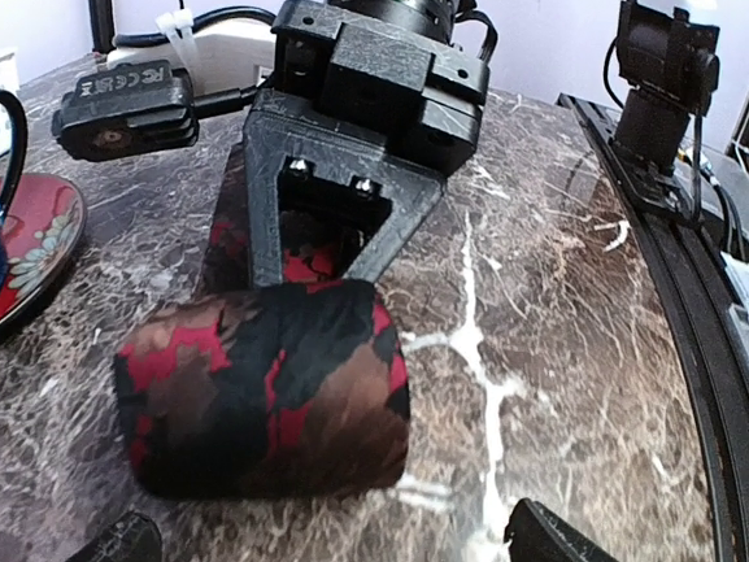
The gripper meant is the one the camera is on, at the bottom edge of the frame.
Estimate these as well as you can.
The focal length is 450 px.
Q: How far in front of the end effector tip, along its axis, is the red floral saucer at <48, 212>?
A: 148 mm forward.
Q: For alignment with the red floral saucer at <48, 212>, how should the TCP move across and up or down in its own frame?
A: 155 mm left, 47 mm up.
